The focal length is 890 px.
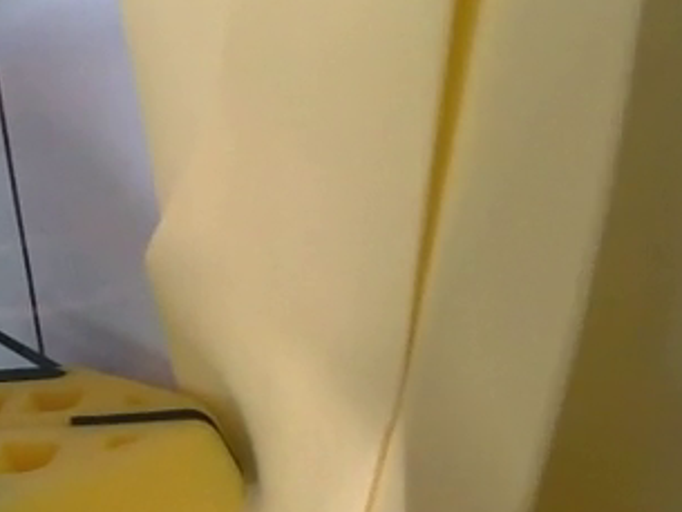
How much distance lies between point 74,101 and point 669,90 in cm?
11.8

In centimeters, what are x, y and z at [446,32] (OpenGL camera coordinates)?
(0.9, 1.9, -7.7)

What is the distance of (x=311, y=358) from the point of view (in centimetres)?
11.0

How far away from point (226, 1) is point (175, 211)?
3.5cm

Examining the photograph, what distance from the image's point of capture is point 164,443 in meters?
0.12

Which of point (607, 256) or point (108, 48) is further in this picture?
point (108, 48)

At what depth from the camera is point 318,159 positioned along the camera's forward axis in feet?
0.33

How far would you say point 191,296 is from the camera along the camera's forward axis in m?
0.13

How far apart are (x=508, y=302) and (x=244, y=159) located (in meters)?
0.05

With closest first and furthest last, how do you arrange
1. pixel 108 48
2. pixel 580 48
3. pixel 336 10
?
pixel 580 48 < pixel 336 10 < pixel 108 48

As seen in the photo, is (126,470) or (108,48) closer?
(126,470)

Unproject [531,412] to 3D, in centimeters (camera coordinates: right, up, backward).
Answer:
(1.5, -1.3, -7.3)

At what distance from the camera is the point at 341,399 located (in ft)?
0.34

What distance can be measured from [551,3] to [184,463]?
85 mm

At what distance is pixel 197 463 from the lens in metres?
0.13

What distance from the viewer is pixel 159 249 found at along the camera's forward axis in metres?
0.14

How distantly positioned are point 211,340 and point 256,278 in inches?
0.79

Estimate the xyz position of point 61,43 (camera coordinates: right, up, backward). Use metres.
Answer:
(-0.052, 0.040, -0.160)

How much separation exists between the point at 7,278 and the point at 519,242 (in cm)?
17.5

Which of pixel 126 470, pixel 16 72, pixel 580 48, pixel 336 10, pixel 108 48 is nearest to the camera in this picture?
pixel 580 48

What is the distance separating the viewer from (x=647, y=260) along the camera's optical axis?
0.08 metres

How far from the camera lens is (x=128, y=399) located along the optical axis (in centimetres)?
14.1

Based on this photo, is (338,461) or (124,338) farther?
(124,338)
